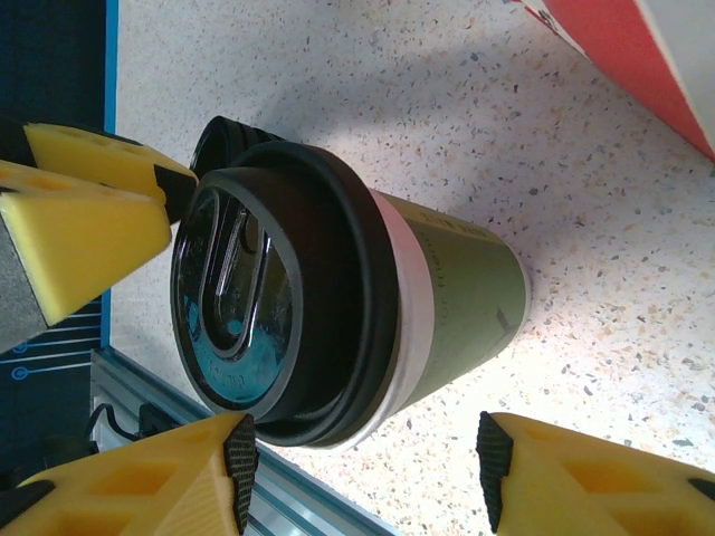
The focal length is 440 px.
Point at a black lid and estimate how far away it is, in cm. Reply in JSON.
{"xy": [318, 352], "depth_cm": 10.0}
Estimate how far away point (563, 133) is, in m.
0.183
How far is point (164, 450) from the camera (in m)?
0.073
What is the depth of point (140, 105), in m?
0.508
